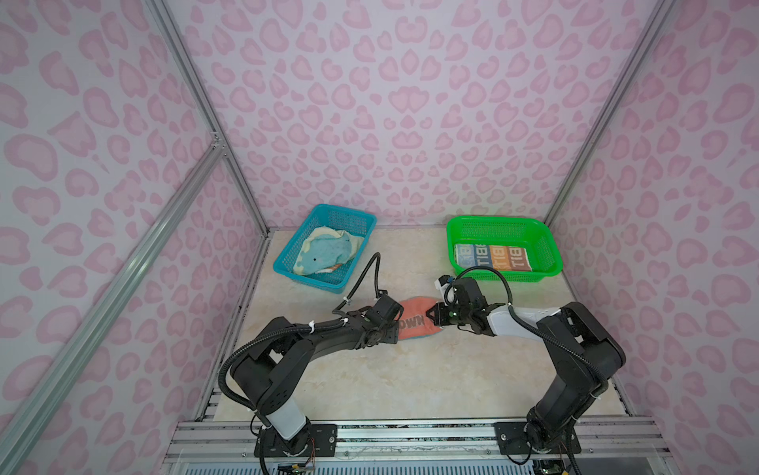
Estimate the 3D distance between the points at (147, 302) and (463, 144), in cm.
98.9
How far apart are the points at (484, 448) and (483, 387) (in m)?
0.149
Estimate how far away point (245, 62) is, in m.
0.807
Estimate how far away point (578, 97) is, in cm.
87.4
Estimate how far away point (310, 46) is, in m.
0.790
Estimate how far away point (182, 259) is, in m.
0.802
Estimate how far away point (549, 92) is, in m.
0.868
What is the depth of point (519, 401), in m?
0.813
